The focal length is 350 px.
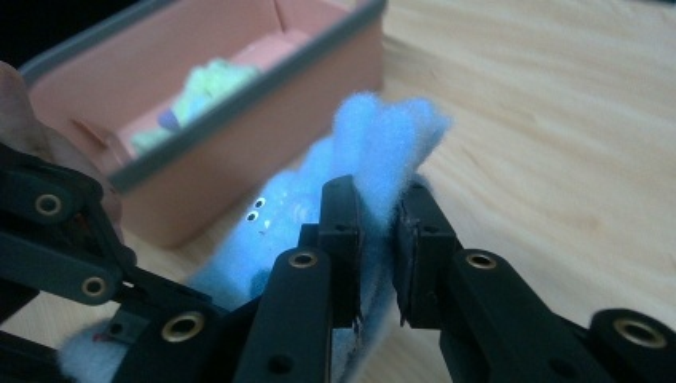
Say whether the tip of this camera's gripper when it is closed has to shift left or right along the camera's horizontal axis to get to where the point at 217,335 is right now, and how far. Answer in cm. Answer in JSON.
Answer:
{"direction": "left", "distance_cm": 2.8}

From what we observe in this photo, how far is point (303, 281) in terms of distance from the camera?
0.064m

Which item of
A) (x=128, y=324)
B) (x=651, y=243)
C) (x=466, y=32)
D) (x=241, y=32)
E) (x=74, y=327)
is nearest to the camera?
(x=128, y=324)

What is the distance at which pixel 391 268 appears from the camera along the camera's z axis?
0.094m

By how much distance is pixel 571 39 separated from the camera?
1.028 ft

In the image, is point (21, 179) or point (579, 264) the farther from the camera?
point (579, 264)

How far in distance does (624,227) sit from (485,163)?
0.294ft

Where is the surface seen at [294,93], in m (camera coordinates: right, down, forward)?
(-0.030, -0.068, 0.243)

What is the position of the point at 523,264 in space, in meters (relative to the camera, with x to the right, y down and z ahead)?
(0.112, 0.044, 0.206)

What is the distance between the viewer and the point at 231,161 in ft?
0.793

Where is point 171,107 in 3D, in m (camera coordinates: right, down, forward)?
(-0.173, -0.087, 0.360)

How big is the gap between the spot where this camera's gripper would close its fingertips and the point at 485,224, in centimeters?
14.4

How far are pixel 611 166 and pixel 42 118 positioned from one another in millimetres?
429

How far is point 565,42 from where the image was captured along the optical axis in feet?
1.024

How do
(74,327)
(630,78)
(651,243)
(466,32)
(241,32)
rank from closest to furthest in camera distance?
(651,243)
(74,327)
(630,78)
(466,32)
(241,32)

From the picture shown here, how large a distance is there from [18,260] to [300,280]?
0.069m

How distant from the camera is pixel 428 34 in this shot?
1.166 feet

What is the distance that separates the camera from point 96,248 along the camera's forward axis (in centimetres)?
7.5

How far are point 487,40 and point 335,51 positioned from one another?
17.6cm

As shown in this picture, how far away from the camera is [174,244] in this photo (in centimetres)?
25.7

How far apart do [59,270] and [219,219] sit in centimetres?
18.6

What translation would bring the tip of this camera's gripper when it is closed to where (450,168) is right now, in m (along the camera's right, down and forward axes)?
(0.075, -0.023, 0.143)

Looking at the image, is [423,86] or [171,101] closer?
[423,86]

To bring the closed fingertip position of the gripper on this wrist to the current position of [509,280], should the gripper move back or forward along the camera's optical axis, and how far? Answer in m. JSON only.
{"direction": "back", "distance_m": 0.049}

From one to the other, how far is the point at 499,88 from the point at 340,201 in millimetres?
263

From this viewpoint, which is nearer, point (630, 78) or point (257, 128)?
point (257, 128)

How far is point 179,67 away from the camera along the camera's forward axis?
0.357 m
